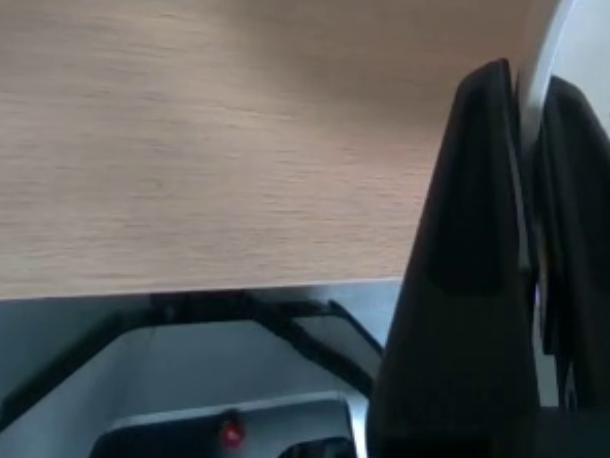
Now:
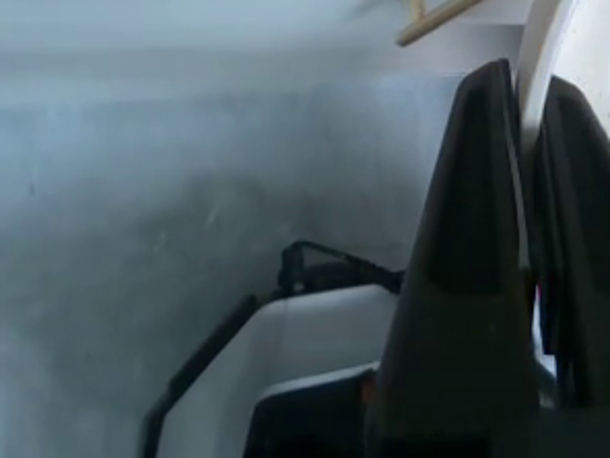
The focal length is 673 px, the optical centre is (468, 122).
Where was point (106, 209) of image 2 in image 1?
out of view
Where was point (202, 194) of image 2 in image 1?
hidden
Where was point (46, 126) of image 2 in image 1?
out of view
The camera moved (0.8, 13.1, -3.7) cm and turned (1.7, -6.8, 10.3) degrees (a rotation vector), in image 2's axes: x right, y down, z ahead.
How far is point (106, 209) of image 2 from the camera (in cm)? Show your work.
Same point in image 1: out of view, so can't triangulate
Depth by eye ≈ 84.3 cm
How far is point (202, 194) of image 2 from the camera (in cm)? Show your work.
Same point in image 1: hidden, so can't triangulate
Depth by eye ≈ 89.5 cm
